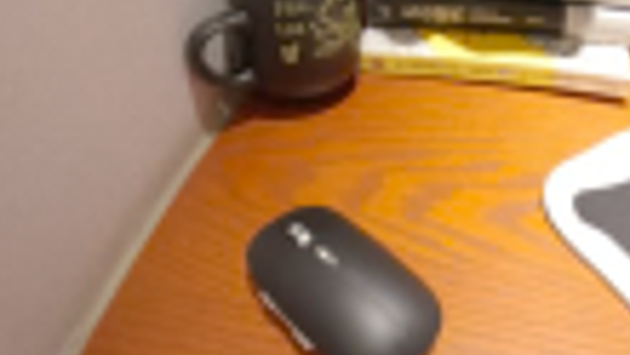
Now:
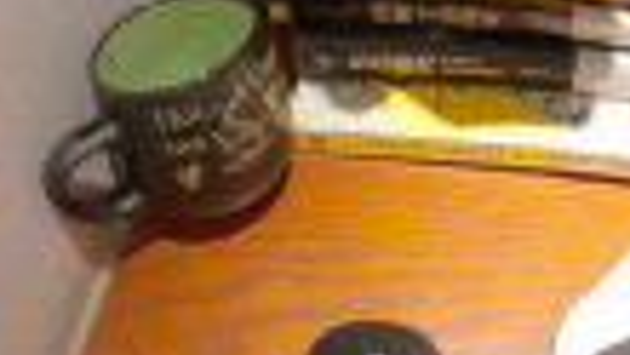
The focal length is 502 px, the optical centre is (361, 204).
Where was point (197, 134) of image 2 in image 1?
[300, 22]
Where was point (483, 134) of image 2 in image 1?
[497, 59]
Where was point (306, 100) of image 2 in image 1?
[371, 37]
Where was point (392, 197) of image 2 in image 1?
[430, 99]
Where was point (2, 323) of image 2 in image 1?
[138, 126]
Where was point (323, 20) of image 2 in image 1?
out of view
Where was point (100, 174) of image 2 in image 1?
[219, 64]
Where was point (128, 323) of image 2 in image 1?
[225, 165]
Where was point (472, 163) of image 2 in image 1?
[490, 83]
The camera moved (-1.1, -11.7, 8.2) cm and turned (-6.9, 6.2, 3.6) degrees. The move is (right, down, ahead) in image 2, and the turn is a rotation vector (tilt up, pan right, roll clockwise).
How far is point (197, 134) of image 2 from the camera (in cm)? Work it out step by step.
Same point in image 1: (300, 22)
Lens distortion: too large to triangulate
Estimated depth ≈ 19.4 cm
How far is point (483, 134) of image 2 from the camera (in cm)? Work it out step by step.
Same point in image 1: (497, 59)
Lens distortion: too large to triangulate
Estimated depth ≈ 26.1 cm
